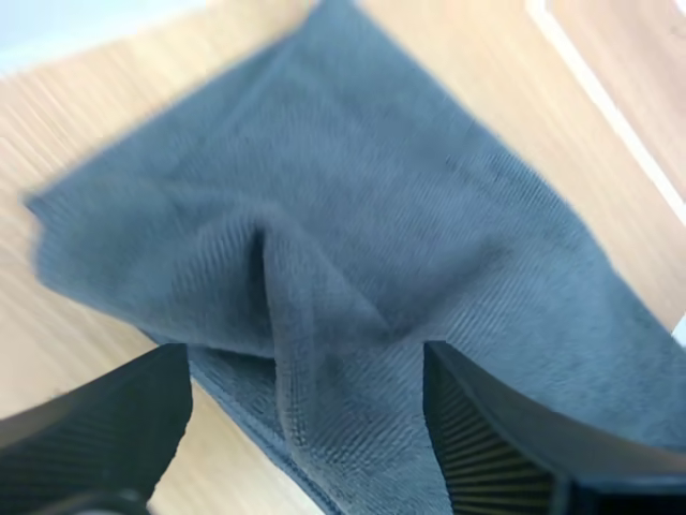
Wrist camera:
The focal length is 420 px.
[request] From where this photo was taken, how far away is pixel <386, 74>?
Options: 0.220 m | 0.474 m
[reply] 0.220 m
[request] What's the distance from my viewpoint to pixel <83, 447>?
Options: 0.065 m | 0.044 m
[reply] 0.065 m
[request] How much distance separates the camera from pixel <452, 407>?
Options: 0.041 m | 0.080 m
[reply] 0.080 m
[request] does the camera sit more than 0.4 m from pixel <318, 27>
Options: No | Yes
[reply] No
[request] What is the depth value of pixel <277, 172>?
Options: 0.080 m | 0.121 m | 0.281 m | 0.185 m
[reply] 0.185 m
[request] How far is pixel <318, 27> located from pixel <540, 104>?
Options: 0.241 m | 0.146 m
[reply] 0.146 m
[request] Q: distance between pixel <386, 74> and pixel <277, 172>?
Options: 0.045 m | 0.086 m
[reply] 0.086 m
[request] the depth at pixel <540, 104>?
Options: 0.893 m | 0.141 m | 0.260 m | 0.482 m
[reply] 0.260 m
